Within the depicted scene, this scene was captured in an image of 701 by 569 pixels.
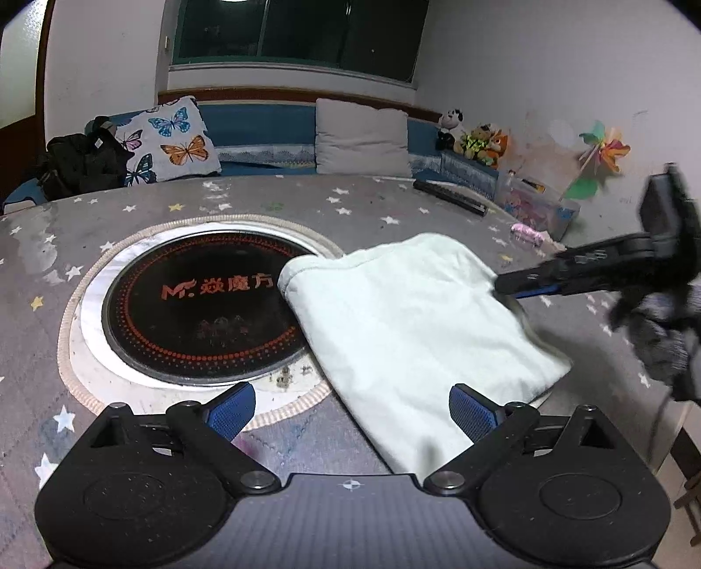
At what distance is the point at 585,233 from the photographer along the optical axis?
4.445ft

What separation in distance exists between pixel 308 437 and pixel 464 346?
142 millimetres

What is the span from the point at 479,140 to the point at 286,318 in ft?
6.933

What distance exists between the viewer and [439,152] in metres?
2.040

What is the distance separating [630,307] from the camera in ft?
0.587

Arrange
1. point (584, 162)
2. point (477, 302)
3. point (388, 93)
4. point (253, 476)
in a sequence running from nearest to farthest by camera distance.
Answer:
1. point (253, 476)
2. point (477, 302)
3. point (584, 162)
4. point (388, 93)

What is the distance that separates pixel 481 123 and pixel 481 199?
1.651m

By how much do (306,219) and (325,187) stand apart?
149mm

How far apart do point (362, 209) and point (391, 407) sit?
362mm

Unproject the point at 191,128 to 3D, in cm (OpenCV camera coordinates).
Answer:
(-79.9, -88.2, 129.0)

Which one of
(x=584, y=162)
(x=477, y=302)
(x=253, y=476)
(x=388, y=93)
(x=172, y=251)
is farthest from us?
(x=388, y=93)

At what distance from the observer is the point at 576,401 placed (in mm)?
245

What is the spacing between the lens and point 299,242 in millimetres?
387

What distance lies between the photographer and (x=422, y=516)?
49mm

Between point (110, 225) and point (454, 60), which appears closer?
point (110, 225)

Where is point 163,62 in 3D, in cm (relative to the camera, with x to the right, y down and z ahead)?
(-122.7, -158.2, 138.0)

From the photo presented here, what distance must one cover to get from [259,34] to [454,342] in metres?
2.750

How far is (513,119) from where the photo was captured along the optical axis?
1.612 meters

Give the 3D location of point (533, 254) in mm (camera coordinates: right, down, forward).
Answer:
(312, -91, 496)

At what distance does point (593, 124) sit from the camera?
3.693 ft

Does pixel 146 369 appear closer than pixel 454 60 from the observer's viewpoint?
Yes

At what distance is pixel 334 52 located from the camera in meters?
2.081

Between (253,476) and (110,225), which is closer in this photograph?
(253,476)
